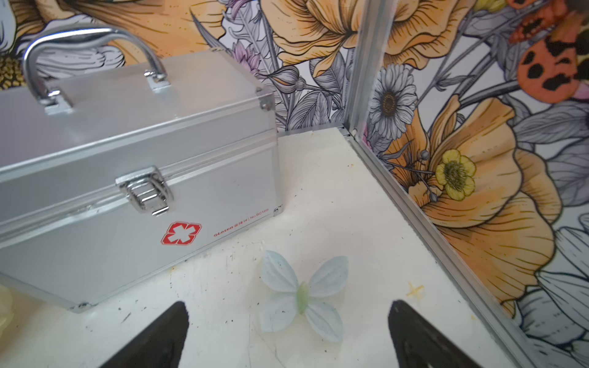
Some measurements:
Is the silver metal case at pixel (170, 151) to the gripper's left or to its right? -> left
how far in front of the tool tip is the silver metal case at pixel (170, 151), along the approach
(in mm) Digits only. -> 102
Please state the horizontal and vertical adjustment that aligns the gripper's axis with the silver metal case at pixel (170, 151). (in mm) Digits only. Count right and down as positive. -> [-92, -42]
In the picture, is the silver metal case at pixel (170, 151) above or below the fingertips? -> above
